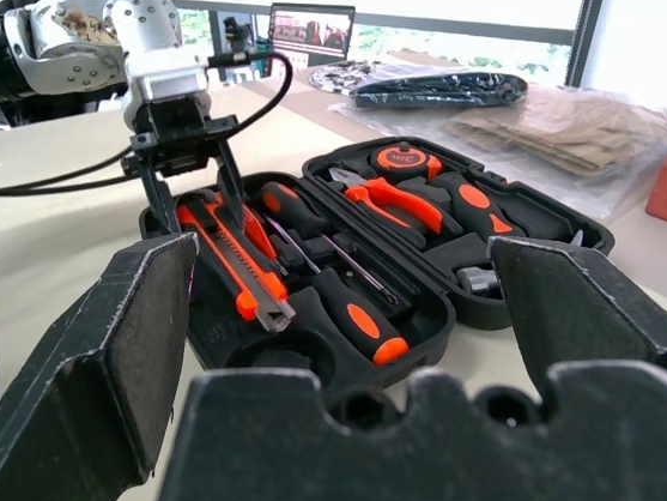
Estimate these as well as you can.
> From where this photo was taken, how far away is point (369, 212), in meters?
0.366 meters
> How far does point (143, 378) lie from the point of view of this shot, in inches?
2.6 inches
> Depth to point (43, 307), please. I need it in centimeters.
32.0 centimeters
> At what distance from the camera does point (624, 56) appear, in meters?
0.811 meters
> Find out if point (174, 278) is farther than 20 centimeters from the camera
no
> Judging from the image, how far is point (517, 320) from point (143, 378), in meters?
0.068 meters
